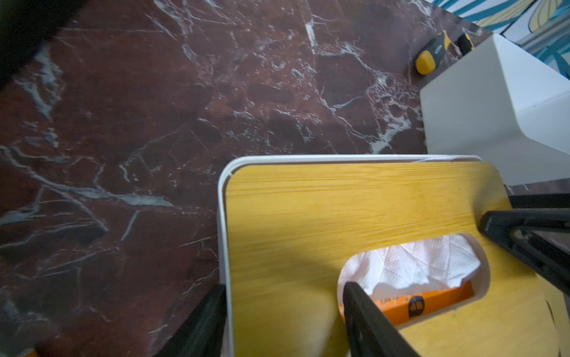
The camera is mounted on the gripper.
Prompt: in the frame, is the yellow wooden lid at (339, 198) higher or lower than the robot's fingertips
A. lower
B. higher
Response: B

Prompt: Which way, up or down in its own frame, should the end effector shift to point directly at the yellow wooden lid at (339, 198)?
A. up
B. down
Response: A

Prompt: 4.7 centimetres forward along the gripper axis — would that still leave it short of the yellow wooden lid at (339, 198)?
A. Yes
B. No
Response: B

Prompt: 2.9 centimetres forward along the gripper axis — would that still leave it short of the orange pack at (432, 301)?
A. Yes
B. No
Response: B

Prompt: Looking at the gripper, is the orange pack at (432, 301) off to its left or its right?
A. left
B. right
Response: B

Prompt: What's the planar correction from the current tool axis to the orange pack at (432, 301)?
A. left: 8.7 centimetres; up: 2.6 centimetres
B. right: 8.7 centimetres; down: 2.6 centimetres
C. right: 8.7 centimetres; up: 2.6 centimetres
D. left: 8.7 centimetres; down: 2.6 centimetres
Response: B

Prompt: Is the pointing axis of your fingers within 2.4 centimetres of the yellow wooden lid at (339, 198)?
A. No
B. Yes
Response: A

